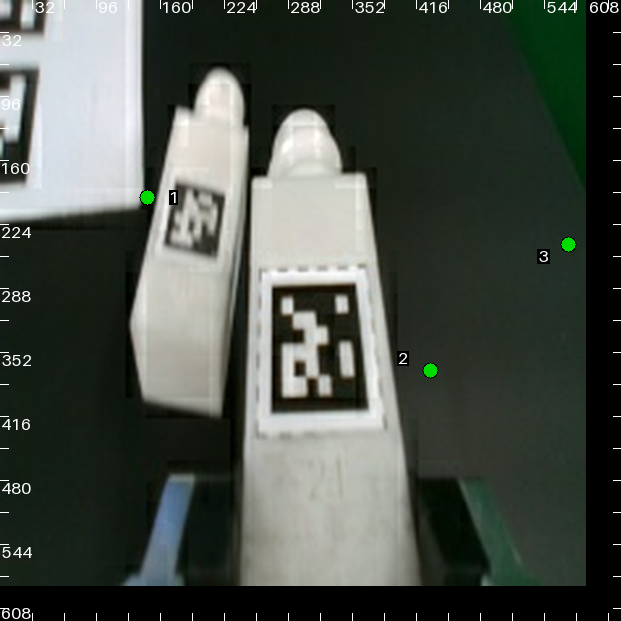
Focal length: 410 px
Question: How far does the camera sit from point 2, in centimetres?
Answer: 18.5

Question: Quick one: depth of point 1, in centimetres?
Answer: 19.5

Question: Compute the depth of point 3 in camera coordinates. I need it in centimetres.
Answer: 22.7

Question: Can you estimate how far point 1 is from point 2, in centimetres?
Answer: 13.8

